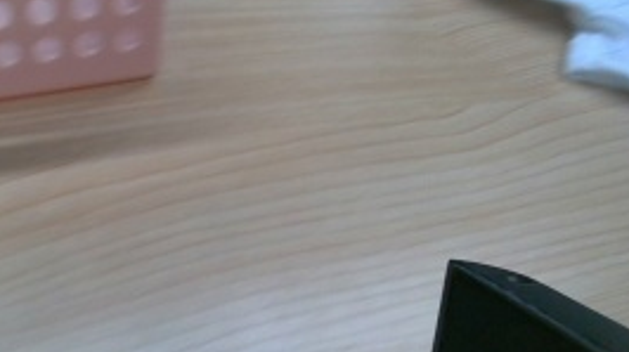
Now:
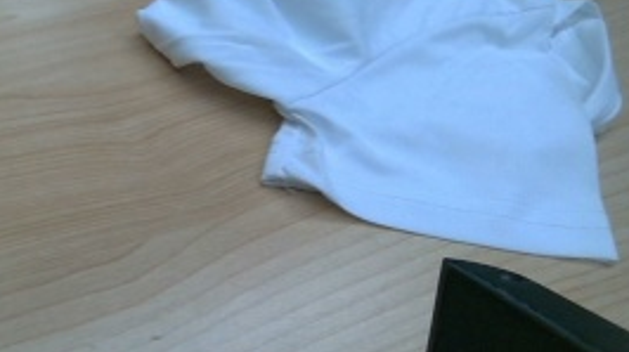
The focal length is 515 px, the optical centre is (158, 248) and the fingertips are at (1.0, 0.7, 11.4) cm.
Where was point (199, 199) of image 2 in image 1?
[509, 82]
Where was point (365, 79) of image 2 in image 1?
out of view
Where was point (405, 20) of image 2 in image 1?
out of view
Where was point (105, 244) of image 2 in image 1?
[432, 105]
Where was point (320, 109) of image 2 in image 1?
[625, 18]
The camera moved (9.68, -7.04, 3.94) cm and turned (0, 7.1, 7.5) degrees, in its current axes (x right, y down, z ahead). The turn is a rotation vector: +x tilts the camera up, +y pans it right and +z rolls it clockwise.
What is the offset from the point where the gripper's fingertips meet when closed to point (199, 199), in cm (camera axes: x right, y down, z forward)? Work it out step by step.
Match in image 1: (509, 82)
Lens distortion: small
Corrected for the turn = (509, 82) rotated by (0, -7.1, -7.5) degrees = (400, 56)
Parallax in x = 400 - 199 = 201 px
Pixels from centre = 400 - 158 = 242 px
Depth = (focal length × move right - pixels from centre × move ahead) / parallax = (515 × 9.68 - 242 × 3.94) / 201 = (4985.2 - 953.48) / 201 = 4031.72 / 201 = 20.1 cm
Right of the camera = (x - centre x) × depth / focal length = (199 - 158) × 20.1 / 515 = 1.6 cm
Down from the camera = (y - centre y) × depth / focal length = (199 - 248) × 20.1 / 515 = -1.9 cm
Offset = (right, down, depth) - fingertips = (1.6, -1.9, 20.1) - (1.0, 0.7, 11.4) = (0.6, -2.6, 8.7) cm
Would the fingertips close on that exact spot? no
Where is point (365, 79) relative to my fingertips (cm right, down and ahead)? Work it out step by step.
Match in image 1: out of view, so can't triangulate
Depth by eye ≈ 23.2 cm
Right of the camera = (x - centre x) × depth / focal length = (365 - 158) × 23.2 / 515 = 9.3 cm
Down from the camera = (y - centre y) × depth / focal length = (79 - 248) × 23.2 / 515 = -7.6 cm
Offset = (right, down, depth) - fingertips = (9.3, -7.6, 23.2) - (1.0, 0.7, 11.4) = (8.3, -8.3, 11.8) cm
Would the fingertips close on that exact spot? no
